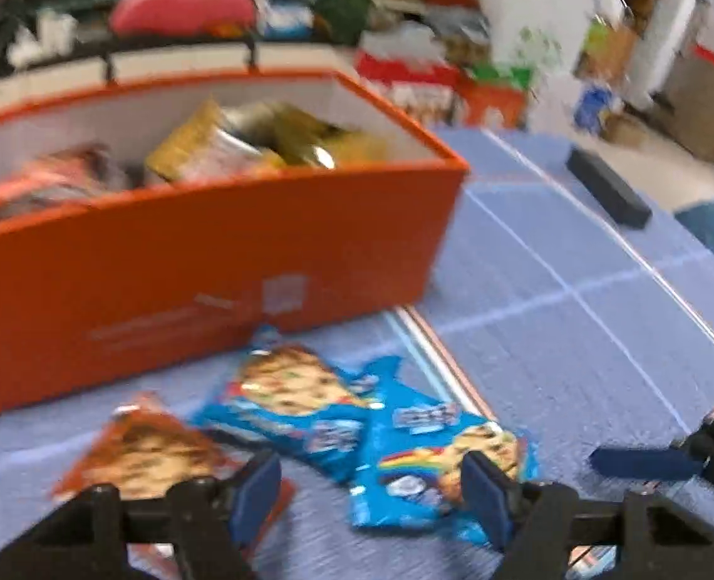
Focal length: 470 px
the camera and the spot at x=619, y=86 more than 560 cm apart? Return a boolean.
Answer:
False
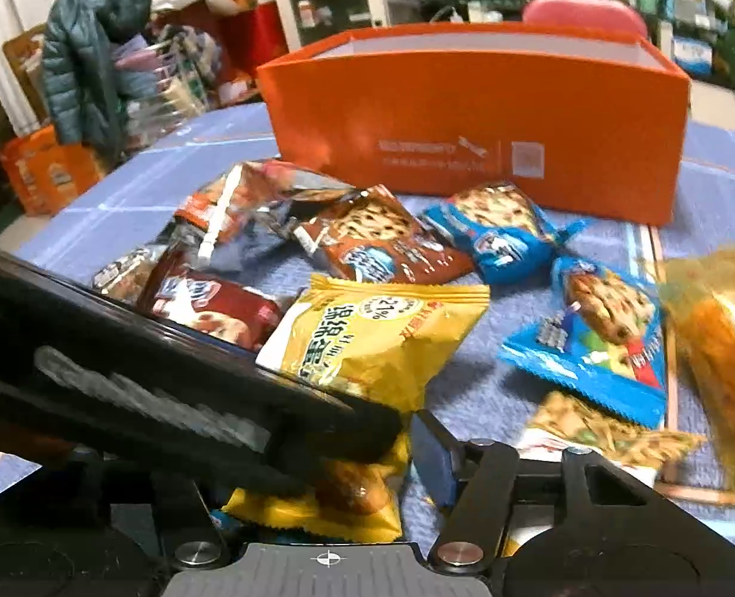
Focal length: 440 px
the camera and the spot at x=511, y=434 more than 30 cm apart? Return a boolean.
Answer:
False
